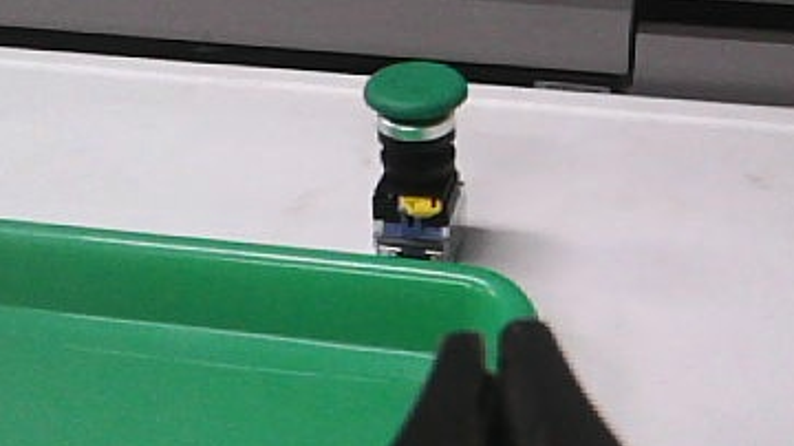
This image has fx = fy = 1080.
- Give the along-axis distance from the fingertip plane to the green button at (411, 93). Report lengths in centimetres.
- 27.1 centimetres.
- Exercise: find the lateral displacement from the fingertips to the green button at (411, 93). Report lengths in centimetres.
- Left 3.2 centimetres.
- does the green tray at (73, 442) fall within 19 centimetres of gripper tips
- No.
